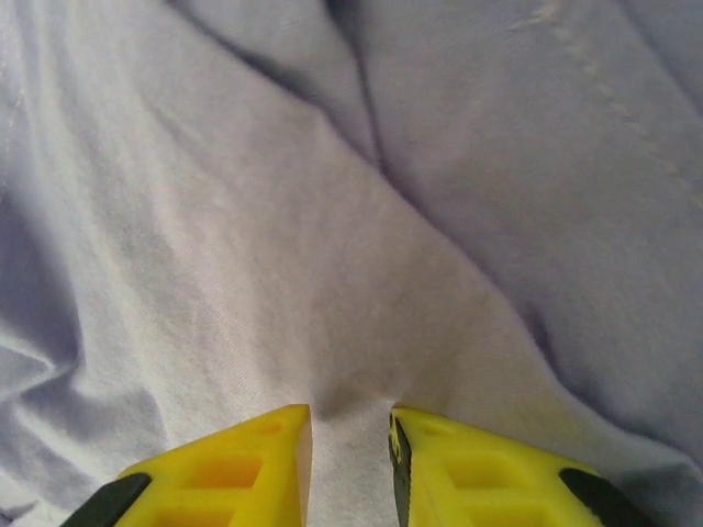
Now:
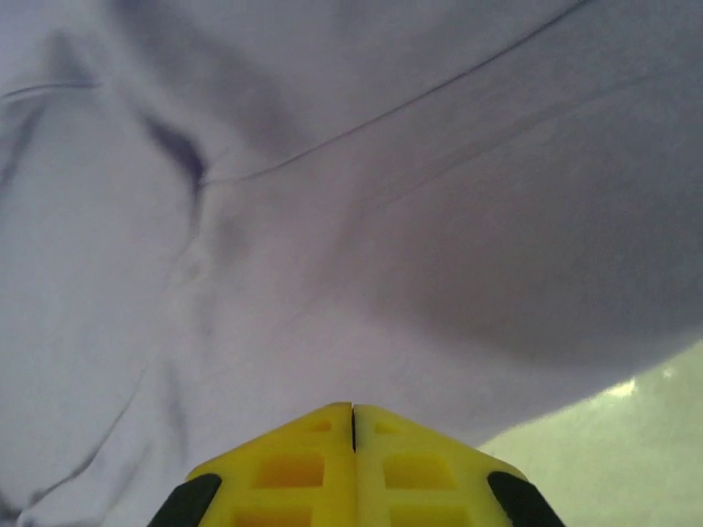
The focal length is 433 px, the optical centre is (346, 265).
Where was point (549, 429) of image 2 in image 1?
out of view
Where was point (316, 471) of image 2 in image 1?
on the gripper
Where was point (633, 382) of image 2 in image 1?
out of view
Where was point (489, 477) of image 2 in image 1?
on the gripper
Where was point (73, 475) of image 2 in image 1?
out of view
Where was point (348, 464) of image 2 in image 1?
on the gripper
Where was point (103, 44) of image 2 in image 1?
out of view
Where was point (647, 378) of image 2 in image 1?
out of view
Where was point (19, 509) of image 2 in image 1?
out of view
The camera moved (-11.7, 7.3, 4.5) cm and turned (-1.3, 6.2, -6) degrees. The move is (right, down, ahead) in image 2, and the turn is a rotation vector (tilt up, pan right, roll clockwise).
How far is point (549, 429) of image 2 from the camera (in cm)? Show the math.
Same point in image 1: out of view, so can't triangulate
Depth by eye ~ 11.3 cm
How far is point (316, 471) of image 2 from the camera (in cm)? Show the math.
Same point in image 1: it moves with the camera, so can't triangulate
Depth by eye ~ 7.2 cm
